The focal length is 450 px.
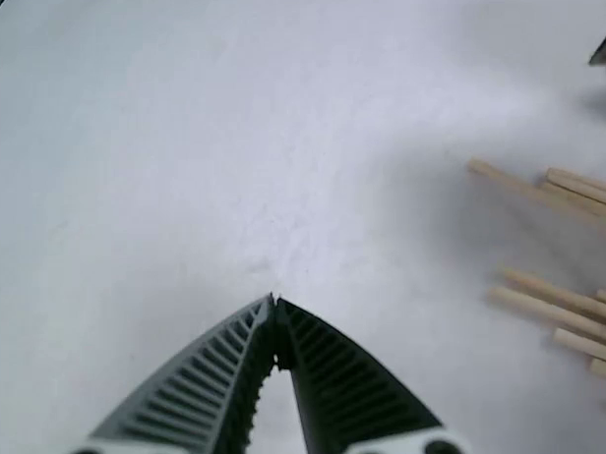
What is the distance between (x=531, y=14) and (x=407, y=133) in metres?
0.10

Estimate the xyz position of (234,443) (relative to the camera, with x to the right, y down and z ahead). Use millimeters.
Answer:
(-13, 42, 88)

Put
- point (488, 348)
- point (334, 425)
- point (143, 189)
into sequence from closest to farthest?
1. point (334, 425)
2. point (488, 348)
3. point (143, 189)

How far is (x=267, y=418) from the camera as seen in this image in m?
0.19

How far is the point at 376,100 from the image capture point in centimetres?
24.6

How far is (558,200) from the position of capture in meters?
0.20

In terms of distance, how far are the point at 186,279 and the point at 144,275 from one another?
0.93 inches

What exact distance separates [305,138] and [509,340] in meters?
0.14

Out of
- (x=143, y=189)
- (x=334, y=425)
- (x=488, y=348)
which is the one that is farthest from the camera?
(x=143, y=189)

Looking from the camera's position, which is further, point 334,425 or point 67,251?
point 67,251

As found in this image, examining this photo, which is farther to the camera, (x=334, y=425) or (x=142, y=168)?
(x=142, y=168)

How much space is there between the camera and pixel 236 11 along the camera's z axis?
302 millimetres

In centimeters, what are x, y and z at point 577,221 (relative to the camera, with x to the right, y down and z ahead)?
(11.7, -0.2, 19.6)

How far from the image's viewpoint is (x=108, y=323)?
217 millimetres

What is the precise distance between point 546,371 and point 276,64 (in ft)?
0.70

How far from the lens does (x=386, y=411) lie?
90mm

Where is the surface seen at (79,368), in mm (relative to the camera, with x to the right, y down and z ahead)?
(-105, 66, 210)

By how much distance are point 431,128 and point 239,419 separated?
0.603 feet

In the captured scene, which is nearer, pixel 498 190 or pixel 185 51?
pixel 498 190

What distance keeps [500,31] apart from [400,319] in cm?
17.2

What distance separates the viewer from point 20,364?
21.6 cm

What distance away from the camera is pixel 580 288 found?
18.6 cm

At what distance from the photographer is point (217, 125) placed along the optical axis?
26.0 centimetres
